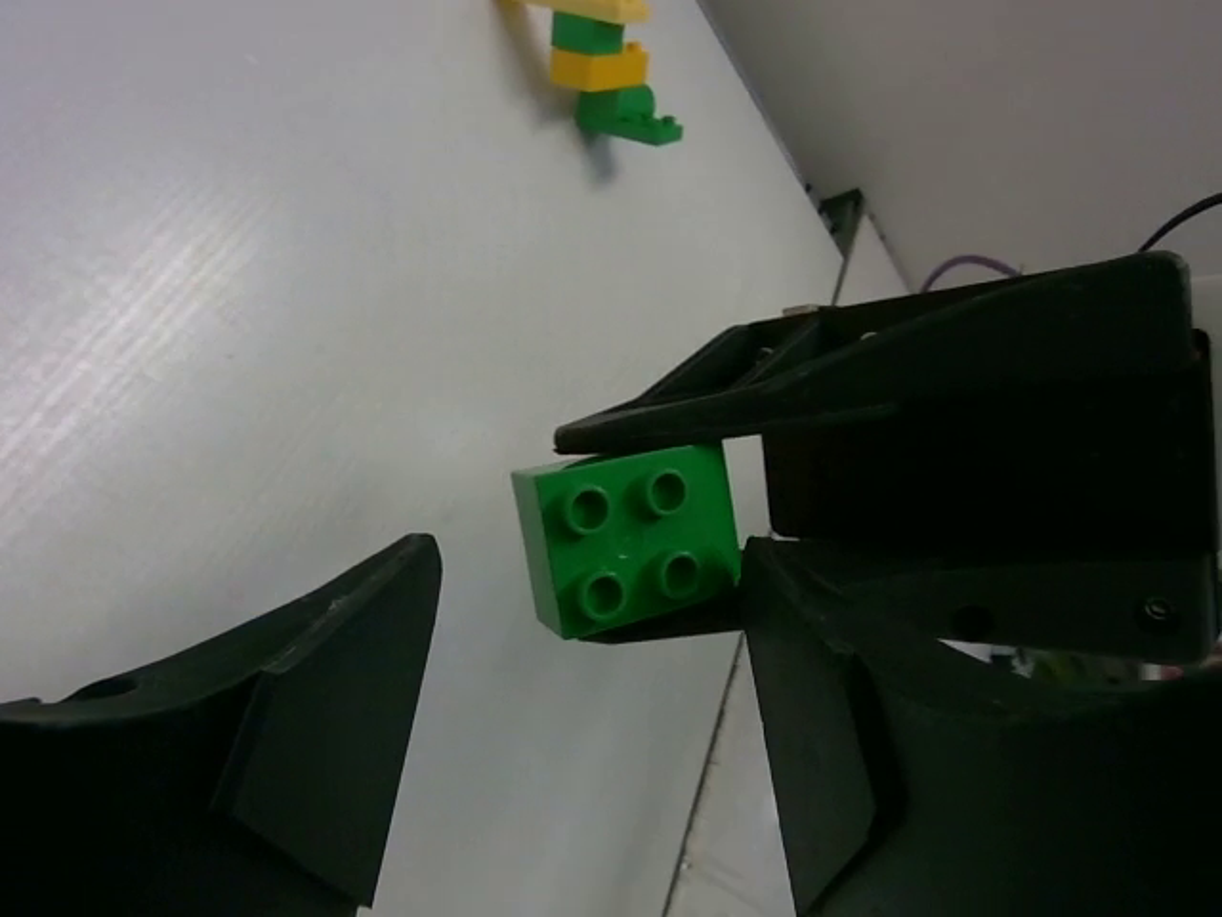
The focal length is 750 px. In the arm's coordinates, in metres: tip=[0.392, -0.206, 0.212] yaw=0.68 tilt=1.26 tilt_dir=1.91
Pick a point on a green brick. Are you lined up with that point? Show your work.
Green brick: at (631, 535)
Spot straight below the gripper: (586, 550)
Gap right in the picture ~ -0.001 m
Gap up in the picture ~ 0.002 m
Picture right, in the arm's axes = (cos(yaw), sin(yaw)) = (cos(0.68), sin(0.68)) = (0.778, 0.629)
Picture up, in the arm's axes = (-sin(yaw), cos(yaw)) = (-0.629, 0.778)
Move = gap right * picture right + gap up * picture up = -0.001 * (0.778, 0.629) + 0.002 * (-0.629, 0.778) = (-0.002, 0.001) m
New position = tip + move = (0.392, -0.206) + (-0.002, 0.001) = (0.390, -0.205) m
Length of the move = sqrt((-0.002)**2 + 0.001**2) = 0.002 m
Lined up (within 0.02 m)? 0.002 < 0.02, so yes
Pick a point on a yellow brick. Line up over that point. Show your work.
Yellow brick: at (575, 71)
Spot straight below the gripper: (586, 550)
Gap right in the picture ~ 0.154 m
Gap up in the picture ~ 0.316 m
Picture right, in the arm's axes = (cos(yaw), sin(yaw)) = (cos(0.68), sin(0.68)) = (0.778, 0.629)
Picture up, in the arm's axes = (-sin(yaw), cos(yaw)) = (-0.629, 0.778)
Move = gap right * picture right + gap up * picture up = 0.154 * (0.778, 0.629) + 0.316 * (-0.629, 0.778) = (-0.079, 0.343) m
New position = tip + move = (0.392, -0.206) + (-0.079, 0.343) = (0.313, 0.137) m
Length of the move = sqrt((-0.079)**2 + 0.343**2) = 0.352 m
Lined up before the move (within 0.02 m)? 0.352 >= 0.02, so no
